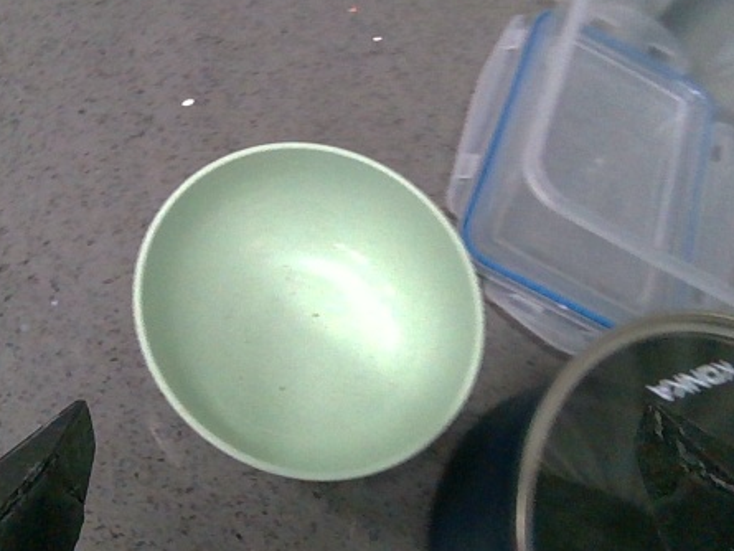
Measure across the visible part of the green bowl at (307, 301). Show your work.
Real size ~ 13.6 cm
Opposite edges: (134, 311), (482, 311)
Apparent size = 482 - 134 = 348 px
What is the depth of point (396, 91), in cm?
38.6
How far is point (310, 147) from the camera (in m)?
0.277
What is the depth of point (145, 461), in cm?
26.9
